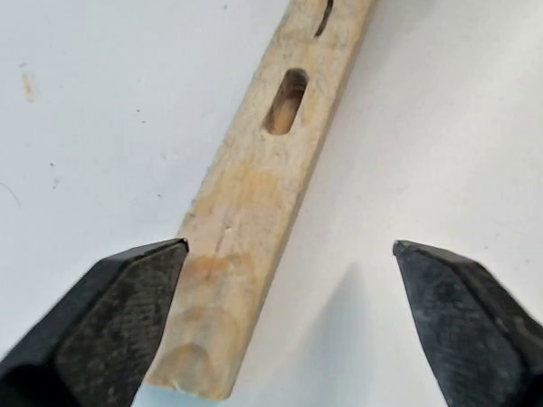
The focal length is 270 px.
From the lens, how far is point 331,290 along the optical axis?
107 millimetres

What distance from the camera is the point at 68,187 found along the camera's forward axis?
12.7cm

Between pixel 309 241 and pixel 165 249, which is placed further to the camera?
pixel 309 241

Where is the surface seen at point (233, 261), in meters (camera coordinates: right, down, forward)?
(-0.013, 0.020, 0.094)

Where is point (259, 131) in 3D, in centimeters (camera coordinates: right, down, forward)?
(-0.5, -2.8, 10.8)

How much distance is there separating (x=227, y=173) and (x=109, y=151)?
67 millimetres

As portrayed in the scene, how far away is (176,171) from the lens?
0.129m

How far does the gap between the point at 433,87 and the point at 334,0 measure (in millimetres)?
62

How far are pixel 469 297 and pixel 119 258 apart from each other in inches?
3.22

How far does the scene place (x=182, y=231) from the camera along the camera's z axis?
0.342ft

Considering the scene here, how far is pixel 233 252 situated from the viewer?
95 millimetres

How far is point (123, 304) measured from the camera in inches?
2.47

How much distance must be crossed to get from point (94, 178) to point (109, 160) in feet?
0.034

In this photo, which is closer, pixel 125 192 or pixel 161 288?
pixel 161 288

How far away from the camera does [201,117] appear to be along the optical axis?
137 millimetres

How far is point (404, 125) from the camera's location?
0.426 ft

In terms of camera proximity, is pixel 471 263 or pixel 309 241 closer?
pixel 471 263

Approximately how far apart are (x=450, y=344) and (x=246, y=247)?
64 millimetres

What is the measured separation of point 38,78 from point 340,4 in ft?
0.500

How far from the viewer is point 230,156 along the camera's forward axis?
106mm

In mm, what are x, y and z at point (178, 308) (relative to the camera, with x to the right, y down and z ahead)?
(-32, 36, 93)
